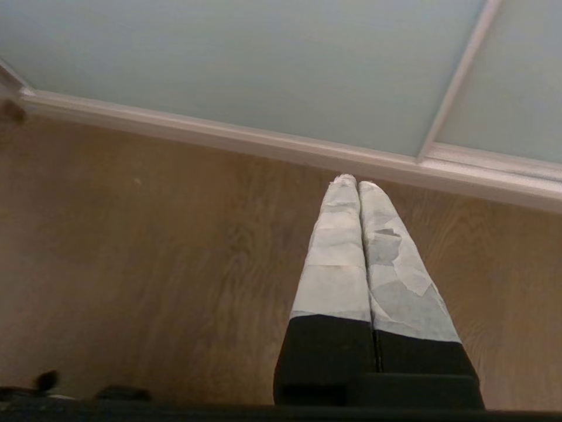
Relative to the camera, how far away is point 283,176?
0.83 m

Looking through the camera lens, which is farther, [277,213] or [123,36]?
[277,213]

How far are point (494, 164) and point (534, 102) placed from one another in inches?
7.81

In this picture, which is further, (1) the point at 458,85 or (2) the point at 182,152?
(2) the point at 182,152

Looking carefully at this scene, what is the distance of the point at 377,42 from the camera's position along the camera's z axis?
0.48 m

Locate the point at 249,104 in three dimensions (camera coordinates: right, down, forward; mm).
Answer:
(-57, -199, 713)

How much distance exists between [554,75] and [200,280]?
683mm

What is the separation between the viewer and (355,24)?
46.8cm

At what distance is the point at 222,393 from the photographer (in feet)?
2.25

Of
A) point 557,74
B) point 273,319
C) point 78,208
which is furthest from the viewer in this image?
point 78,208

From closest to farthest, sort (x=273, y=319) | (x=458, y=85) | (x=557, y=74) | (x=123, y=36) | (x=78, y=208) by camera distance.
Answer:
(x=557, y=74) < (x=458, y=85) < (x=123, y=36) < (x=273, y=319) < (x=78, y=208)

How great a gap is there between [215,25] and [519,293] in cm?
74.2

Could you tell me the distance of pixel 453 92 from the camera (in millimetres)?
524

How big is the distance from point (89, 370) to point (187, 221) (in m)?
0.33

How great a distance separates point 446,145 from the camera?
0.66m

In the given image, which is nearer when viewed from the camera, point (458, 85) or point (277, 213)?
point (458, 85)

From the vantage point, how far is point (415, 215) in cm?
79.2

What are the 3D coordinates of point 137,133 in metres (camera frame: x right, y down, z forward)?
(-0.329, -0.179, 0.904)

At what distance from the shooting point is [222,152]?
0.87 metres

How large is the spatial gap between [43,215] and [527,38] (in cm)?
94.5

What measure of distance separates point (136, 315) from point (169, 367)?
123mm

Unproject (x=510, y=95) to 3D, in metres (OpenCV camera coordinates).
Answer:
(0.327, -0.164, 0.499)

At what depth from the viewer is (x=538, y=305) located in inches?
27.56
